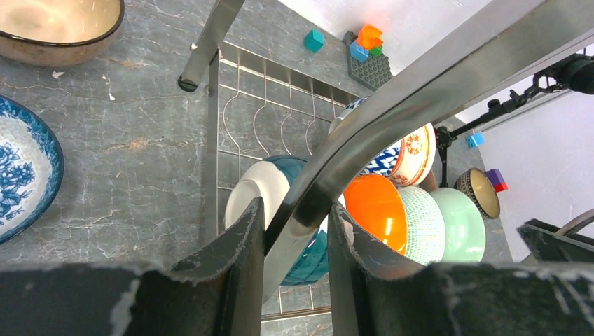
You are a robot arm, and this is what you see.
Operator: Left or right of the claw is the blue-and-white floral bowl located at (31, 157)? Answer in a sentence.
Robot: That's left.
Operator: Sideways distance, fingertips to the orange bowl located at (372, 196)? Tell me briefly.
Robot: 0.071 m right, roughly.
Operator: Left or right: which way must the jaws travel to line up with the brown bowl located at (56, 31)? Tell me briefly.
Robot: Left, I think.
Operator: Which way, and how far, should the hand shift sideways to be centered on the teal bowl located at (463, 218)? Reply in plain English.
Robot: 0.199 m right to line up with the teal bowl located at (463, 218).
